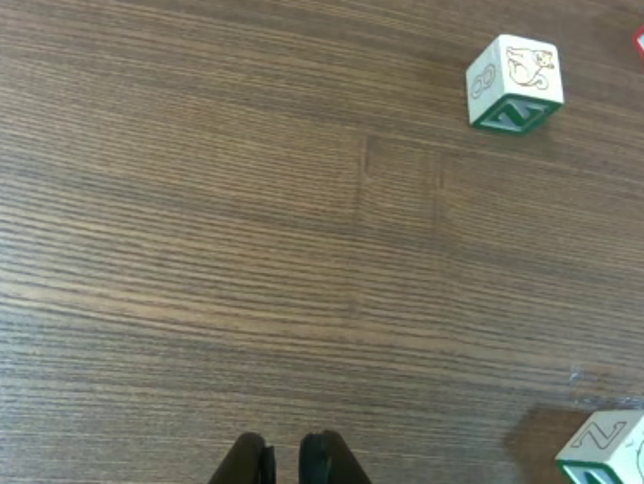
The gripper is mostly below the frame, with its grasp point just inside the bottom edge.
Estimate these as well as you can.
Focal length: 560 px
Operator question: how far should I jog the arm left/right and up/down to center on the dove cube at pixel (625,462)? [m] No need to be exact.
right: 0.12 m, down: 0.08 m
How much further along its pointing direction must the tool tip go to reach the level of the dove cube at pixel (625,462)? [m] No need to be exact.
0.08 m
